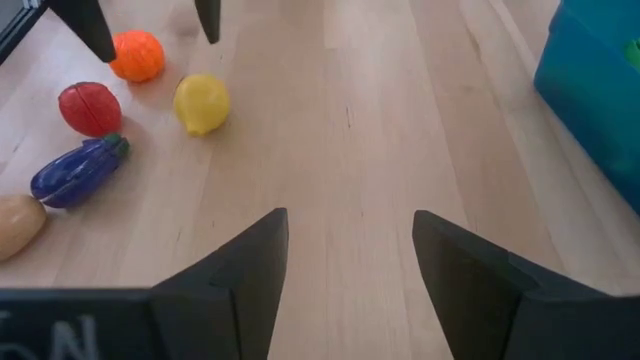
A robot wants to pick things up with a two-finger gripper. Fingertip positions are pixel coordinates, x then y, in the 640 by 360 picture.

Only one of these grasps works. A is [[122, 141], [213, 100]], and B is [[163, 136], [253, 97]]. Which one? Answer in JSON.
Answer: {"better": "B", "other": "finger_hits_object"}

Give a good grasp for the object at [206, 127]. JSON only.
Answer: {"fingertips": [[183, 144], [230, 91]]}

